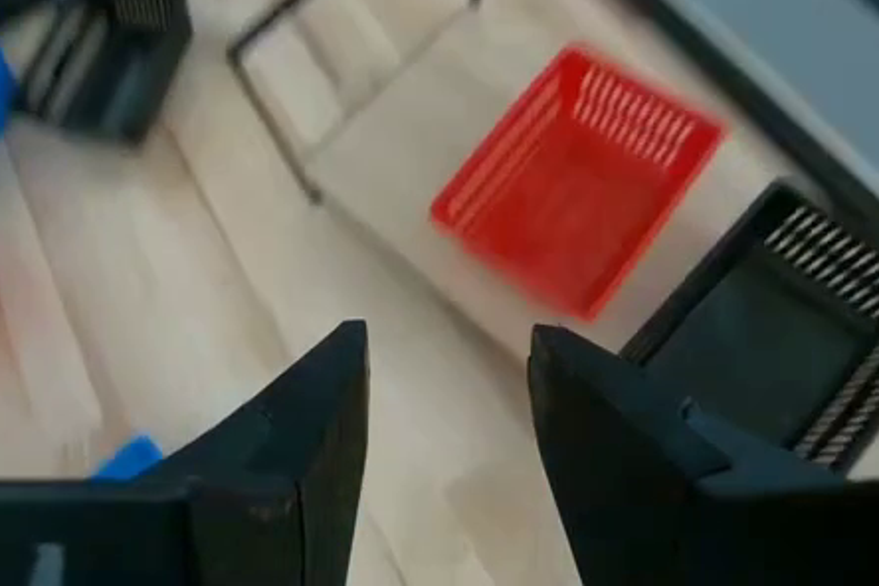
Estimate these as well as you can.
If the black basket @ (798, 331) is the target, which direction of camera turn would correct the aim, left or right?
Answer:
Right.
Which image half, left or right, should the arm drop a lid in so it shares a side with the part of the black basket @ (798, 331)?
Answer:
Right.
